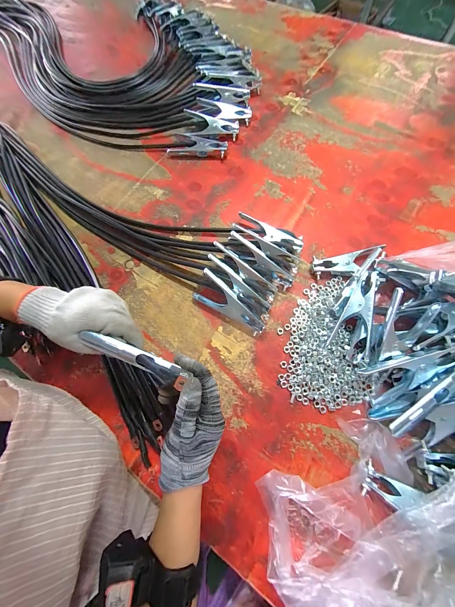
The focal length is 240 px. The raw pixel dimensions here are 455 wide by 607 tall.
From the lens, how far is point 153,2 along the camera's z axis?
2.498 ft

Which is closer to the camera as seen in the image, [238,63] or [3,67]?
[238,63]

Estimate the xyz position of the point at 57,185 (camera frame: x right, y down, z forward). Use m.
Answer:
(-0.385, -0.268, 0.538)

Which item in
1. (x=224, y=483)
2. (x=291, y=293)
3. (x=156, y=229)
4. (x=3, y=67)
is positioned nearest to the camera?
(x=224, y=483)

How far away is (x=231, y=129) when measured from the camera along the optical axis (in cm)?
56.0

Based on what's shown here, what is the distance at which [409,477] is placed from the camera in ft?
1.010

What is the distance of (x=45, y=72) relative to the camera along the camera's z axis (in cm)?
67.4

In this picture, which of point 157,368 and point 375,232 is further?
point 375,232

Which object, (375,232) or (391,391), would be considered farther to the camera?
(375,232)

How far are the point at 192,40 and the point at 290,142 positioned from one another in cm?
46.8

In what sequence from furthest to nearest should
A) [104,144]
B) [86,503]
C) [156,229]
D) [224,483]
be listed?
1. [104,144]
2. [156,229]
3. [224,483]
4. [86,503]

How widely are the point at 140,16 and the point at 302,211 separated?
94.5cm

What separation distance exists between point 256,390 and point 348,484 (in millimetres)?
155

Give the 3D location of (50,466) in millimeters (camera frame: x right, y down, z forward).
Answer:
(-164, 152, 220)

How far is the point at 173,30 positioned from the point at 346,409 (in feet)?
3.575

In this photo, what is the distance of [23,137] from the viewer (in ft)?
2.002

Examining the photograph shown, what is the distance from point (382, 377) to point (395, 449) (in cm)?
9.6

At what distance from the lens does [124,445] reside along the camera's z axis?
35.7 cm

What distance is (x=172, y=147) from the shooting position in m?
0.563

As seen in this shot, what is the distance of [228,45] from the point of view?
2.180 ft

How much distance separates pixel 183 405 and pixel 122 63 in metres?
1.021

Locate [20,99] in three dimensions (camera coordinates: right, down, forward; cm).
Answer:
(-58.2, -57.2, 66.5)

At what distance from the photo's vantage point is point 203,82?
1.977ft
